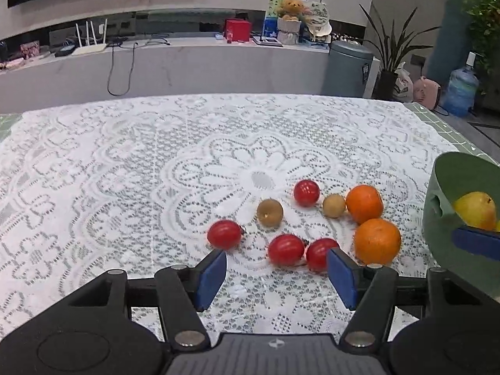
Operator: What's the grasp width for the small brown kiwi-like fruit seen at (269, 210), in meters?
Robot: 0.026 meters
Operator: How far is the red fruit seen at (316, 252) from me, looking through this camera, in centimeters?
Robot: 24.4 centimeters
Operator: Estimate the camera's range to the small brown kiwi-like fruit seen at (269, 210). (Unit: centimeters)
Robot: 28.4 centimeters
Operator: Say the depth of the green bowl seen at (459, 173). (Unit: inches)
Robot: 12.8 inches
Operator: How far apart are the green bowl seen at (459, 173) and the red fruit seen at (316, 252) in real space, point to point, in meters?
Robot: 0.232 meters
